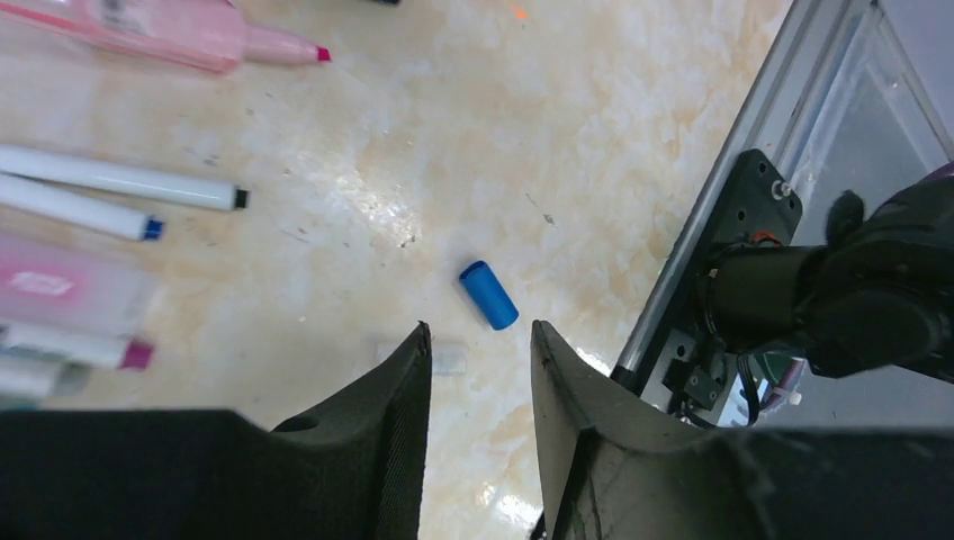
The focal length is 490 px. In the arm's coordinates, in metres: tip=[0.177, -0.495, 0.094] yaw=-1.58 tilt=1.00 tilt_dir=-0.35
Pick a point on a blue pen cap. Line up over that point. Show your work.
Blue pen cap: pixel (478, 280)
Going straight down, the gripper lands at: (403, 320)
Gap right in the image: about 0.031 m
Gap up in the image: about 0.018 m
Image right, in the arm's axes = (cos(yaw), sin(yaw)) = (cos(-1.58), sin(-1.58)) = (-0.009, -1.000)
Image up, in the arm's axes = (-sin(yaw), cos(yaw)) = (1.000, -0.009)
Move = gap right * image right + gap up * image up = 0.031 * (-0.009, -1.000) + 0.018 * (1.000, -0.009) = (0.018, -0.031) m
New position = tip + move = (0.177, -0.495) + (0.018, -0.031) = (0.195, -0.526) m
Length of the move = sqrt(0.018^2 + (-0.031)^2) = 0.036 m
Lined up to begin with (within 0.02 m)? 0.036 >= 0.02, so no
